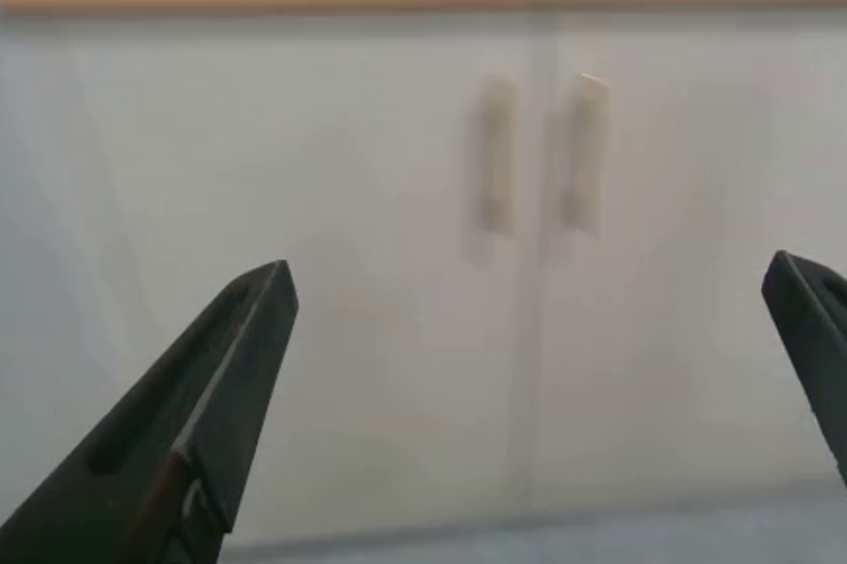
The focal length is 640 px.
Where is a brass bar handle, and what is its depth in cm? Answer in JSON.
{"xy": [594, 88], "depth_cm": 53.6}
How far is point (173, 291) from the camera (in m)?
0.581
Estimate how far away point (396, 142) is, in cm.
53.6
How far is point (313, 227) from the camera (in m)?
0.567
